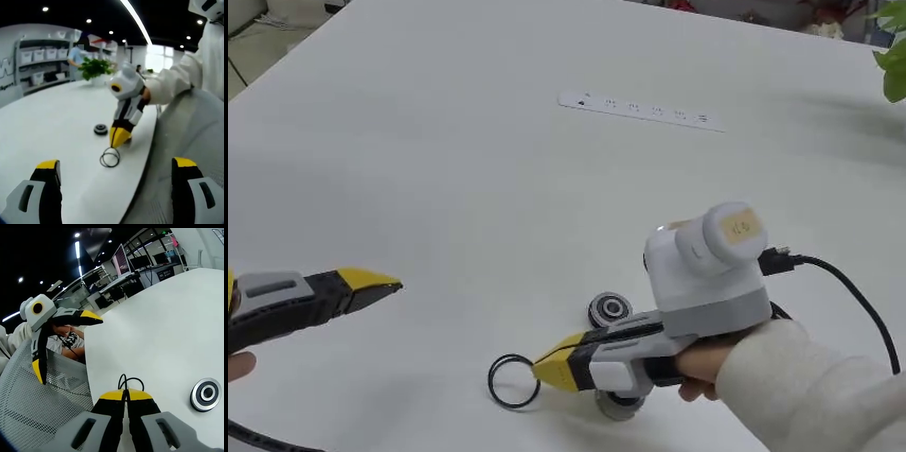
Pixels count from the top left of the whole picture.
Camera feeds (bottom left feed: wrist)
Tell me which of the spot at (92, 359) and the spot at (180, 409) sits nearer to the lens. spot at (180, 409)
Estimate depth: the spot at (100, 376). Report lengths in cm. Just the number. 20.2
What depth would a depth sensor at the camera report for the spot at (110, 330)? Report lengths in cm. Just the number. 33.4
